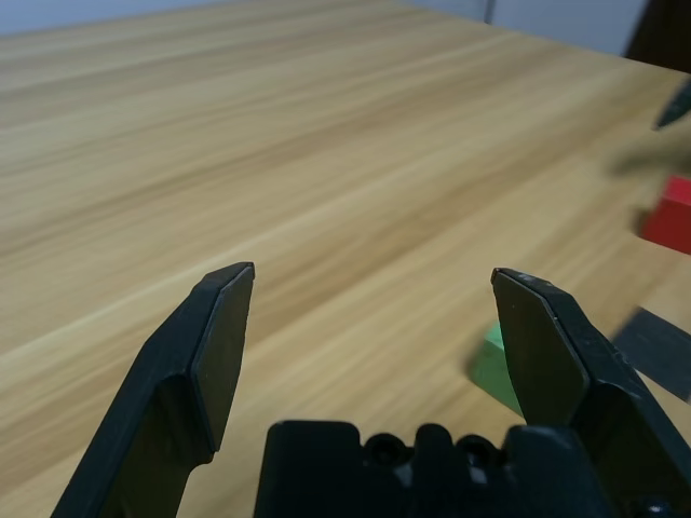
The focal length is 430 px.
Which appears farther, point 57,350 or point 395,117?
point 395,117

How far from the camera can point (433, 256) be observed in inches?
12.64

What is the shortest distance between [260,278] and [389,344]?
104 millimetres

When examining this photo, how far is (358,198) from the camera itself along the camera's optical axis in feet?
1.250

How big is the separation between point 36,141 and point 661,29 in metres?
1.377

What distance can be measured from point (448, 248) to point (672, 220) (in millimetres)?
168

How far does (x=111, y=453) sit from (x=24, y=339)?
0.260m

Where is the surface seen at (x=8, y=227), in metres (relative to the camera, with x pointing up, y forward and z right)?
(0.029, 0.349, -0.278)

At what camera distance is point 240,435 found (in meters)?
0.216

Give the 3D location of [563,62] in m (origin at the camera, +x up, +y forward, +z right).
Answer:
(0.325, 0.681, 0.354)

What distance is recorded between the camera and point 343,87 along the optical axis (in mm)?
591

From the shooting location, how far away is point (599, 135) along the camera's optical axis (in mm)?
478

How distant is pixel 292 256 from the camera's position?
0.321m

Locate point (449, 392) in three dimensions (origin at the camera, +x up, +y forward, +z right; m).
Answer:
(-0.072, 0.234, 0.058)

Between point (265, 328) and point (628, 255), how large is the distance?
10.89 inches

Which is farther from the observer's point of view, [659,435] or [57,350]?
[57,350]

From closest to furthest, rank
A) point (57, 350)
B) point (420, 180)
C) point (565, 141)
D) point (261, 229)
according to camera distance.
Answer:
point (57, 350)
point (261, 229)
point (420, 180)
point (565, 141)

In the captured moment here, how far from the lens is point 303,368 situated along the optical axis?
246 millimetres

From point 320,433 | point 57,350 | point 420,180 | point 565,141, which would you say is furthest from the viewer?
point 565,141

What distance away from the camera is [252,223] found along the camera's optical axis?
0.352 meters

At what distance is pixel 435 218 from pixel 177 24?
2.693 ft

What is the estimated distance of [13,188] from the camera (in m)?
0.396

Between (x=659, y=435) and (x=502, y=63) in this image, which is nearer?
(x=659, y=435)
